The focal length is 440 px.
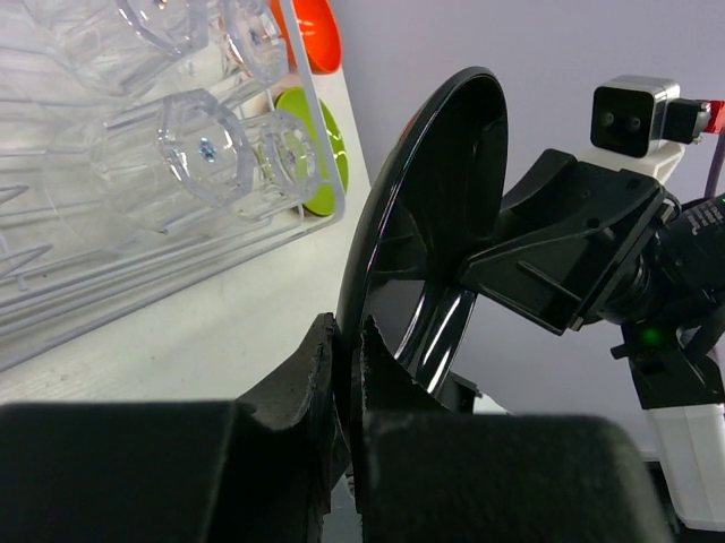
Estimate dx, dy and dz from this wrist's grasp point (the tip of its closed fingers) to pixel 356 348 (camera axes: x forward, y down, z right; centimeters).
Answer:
(-2.7, -0.4, 0.5)

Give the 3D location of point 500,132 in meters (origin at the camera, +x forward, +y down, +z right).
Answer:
(0.195, -0.063, 0.058)

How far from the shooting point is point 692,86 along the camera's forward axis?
0.569 m

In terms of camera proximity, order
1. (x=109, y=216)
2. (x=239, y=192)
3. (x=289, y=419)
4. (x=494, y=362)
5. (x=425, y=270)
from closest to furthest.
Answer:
1. (x=289, y=419)
2. (x=425, y=270)
3. (x=239, y=192)
4. (x=109, y=216)
5. (x=494, y=362)

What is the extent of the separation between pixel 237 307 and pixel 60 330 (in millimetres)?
153

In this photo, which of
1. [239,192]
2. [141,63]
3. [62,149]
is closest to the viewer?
[239,192]

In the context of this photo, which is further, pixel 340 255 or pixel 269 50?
pixel 340 255

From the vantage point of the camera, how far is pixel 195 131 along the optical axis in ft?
0.795

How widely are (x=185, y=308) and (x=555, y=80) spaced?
22.93 inches

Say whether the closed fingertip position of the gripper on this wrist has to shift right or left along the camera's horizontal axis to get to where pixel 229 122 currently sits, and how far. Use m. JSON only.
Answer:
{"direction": "left", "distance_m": 0.076}

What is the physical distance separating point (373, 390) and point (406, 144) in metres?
0.074

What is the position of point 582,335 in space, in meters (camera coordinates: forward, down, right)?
(0.690, 0.095, 0.335)

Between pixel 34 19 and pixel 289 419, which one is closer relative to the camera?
pixel 289 419

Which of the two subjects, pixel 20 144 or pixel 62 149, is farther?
pixel 62 149

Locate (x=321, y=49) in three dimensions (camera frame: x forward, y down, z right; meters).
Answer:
(0.548, -0.282, -0.061)

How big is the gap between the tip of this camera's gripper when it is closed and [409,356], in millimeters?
71

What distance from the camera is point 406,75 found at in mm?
700

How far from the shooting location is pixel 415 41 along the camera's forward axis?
26.84 inches

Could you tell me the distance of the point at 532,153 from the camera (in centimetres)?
66.1

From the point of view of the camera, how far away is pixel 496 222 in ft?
0.794

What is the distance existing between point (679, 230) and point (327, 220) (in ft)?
1.268

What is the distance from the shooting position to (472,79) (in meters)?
0.153

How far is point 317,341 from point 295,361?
0.62 inches

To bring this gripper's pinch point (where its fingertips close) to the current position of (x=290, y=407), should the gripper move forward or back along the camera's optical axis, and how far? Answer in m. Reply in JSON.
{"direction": "back", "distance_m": 0.070}

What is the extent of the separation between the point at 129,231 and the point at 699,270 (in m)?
0.391

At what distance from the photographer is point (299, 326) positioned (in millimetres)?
484

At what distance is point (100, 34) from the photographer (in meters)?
0.315
